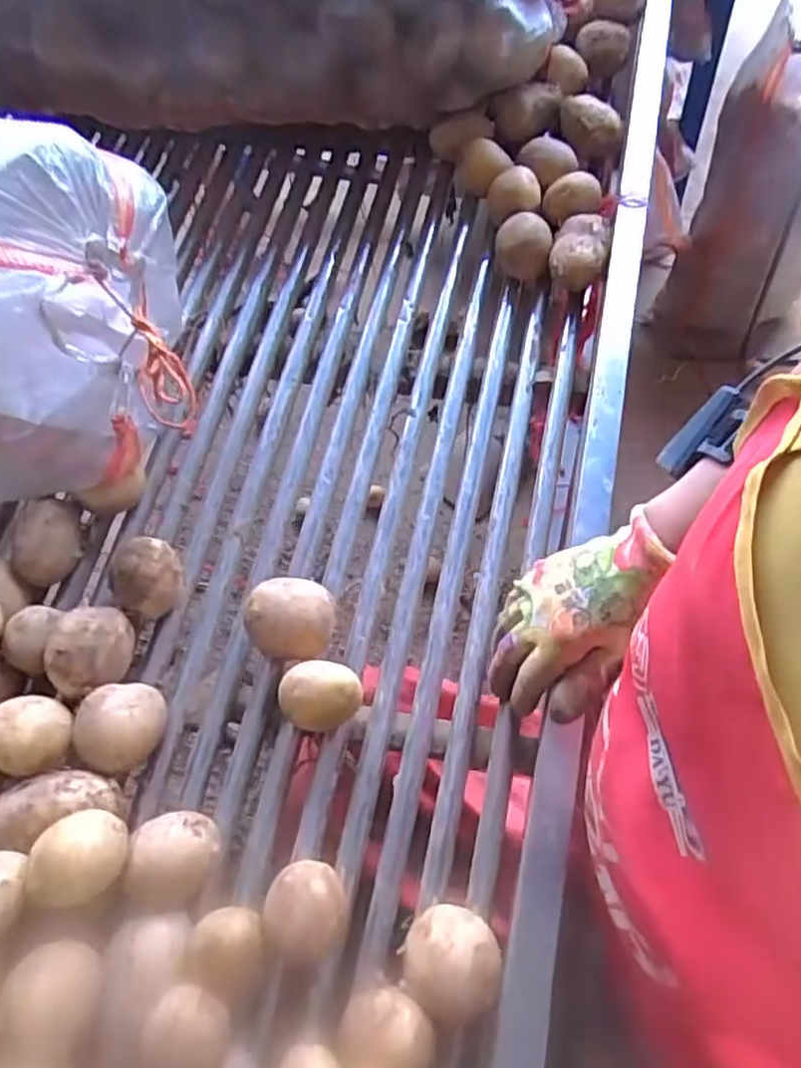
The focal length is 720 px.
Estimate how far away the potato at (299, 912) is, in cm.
46.3
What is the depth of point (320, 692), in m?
0.494
